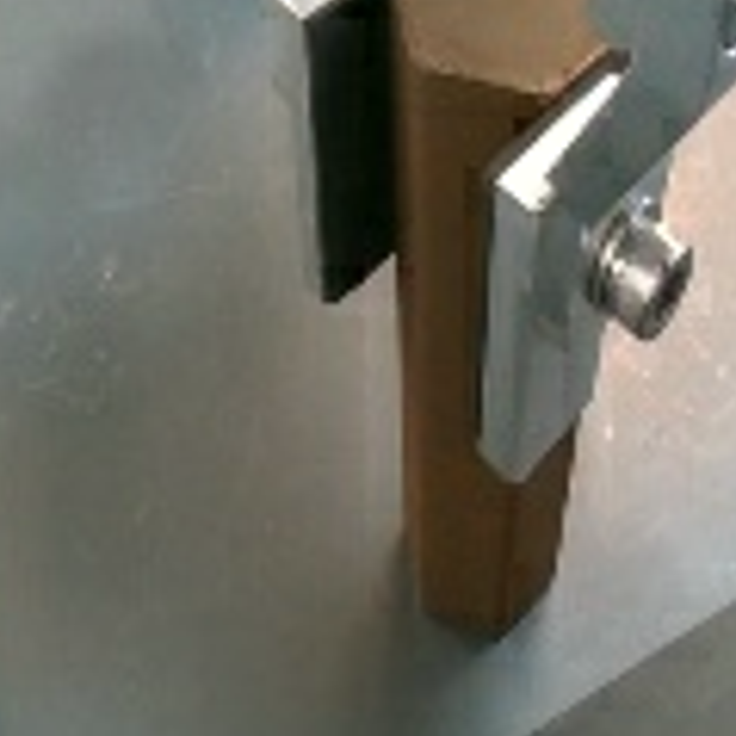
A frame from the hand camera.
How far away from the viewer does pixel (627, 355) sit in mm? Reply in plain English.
About 227 millimetres.
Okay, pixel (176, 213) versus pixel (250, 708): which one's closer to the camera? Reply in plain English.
That would be pixel (250, 708).
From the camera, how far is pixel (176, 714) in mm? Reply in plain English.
Around 188 millimetres.
